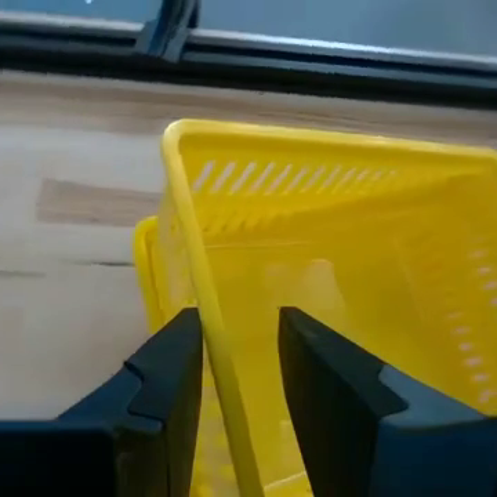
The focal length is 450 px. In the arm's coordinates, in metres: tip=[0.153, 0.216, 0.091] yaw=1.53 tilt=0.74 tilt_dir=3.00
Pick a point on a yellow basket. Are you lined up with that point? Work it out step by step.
Yellow basket: pixel (374, 229)
Going straight down, the gripper lands at: (207, 379)
Error right in the picture ≈ 0.078 m
Error up in the picture ≈ 0.068 m
Picture right, in the arm's axes = (cos(yaw), sin(yaw)) = (cos(1.53), sin(1.53)) = (0.041, 0.999)
Picture up, in the arm's axes = (-sin(yaw), cos(yaw)) = (-0.999, 0.041)
Move = error right * picture right + error up * picture up = 0.078 * (0.041, 0.999) + 0.068 * (-0.999, 0.041) = (-0.065, 0.081) m
Target = tip + move = (0.153, 0.216) + (-0.065, 0.081) = (0.088, 0.297) m
Length of the move = sqrt((-0.065)^2 + 0.081^2) = 0.104 m
Lined up (within 0.02 m)? 0.104 >= 0.02, so no
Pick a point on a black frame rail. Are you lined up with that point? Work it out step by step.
Black frame rail: pixel (156, 54)
Going straight down, the gripper lands at: (207, 379)
Error right in the picture ≈ -0.030 m
Error up in the picture ≈ 0.172 m
Picture right, in the arm's axes = (cos(yaw), sin(yaw)) = (cos(1.53), sin(1.53)) = (0.041, 0.999)
Picture up, in the arm's axes = (-sin(yaw), cos(yaw)) = (-0.999, 0.041)
Move = error right * picture right + error up * picture up = -0.030 * (0.041, 0.999) + 0.172 * (-0.999, 0.041) = (-0.173, -0.023) m
Target = tip + move = (0.153, 0.216) + (-0.173, -0.023) = (-0.020, 0.193) m
Length of the move = sqrt((-0.173)^2 + (-0.023)^2) = 0.175 m
Lined up (within 0.02 m)? 0.175 >= 0.02, so no
